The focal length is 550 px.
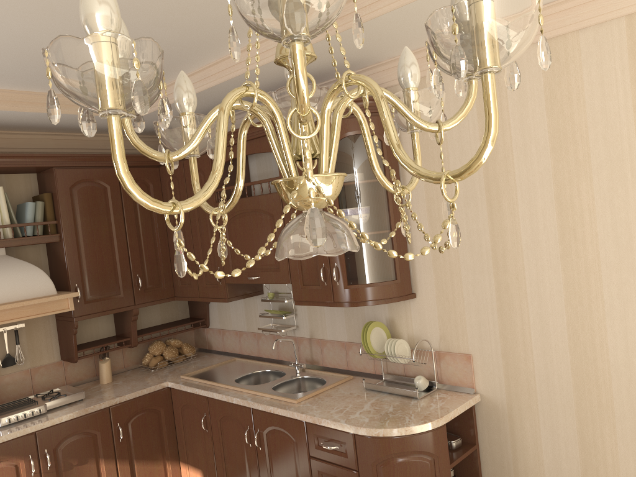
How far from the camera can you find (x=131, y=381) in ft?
11.7

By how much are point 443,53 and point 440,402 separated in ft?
7.67

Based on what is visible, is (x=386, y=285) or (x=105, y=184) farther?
(x=105, y=184)

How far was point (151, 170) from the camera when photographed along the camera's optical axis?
3794 mm

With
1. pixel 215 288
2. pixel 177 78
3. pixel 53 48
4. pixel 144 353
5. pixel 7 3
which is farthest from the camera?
pixel 144 353

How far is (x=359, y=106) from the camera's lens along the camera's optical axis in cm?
269

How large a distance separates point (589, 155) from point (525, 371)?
979 mm

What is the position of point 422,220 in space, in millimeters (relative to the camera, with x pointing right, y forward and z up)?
(521, 2759, 89)

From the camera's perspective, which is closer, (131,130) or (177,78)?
(131,130)

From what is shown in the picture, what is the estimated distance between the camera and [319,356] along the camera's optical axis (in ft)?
11.0

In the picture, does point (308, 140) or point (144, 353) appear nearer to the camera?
point (308, 140)

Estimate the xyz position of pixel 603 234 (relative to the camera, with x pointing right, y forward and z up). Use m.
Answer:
(1.13, 2.18, 0.02)

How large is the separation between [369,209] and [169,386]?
5.80 feet

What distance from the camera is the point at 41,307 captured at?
123 inches

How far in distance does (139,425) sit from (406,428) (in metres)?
1.78

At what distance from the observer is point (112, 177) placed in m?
3.59

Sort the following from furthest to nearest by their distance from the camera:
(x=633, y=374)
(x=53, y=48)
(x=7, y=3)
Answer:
(x=633, y=374) > (x=7, y=3) > (x=53, y=48)

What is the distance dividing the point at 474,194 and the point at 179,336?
2615 millimetres

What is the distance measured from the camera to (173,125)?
760 mm

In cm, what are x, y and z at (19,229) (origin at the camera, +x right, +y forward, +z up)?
(-176, 325, 5)

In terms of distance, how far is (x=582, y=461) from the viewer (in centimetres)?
233

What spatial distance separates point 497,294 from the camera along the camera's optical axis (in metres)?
2.52

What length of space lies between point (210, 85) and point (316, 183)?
2.46 metres
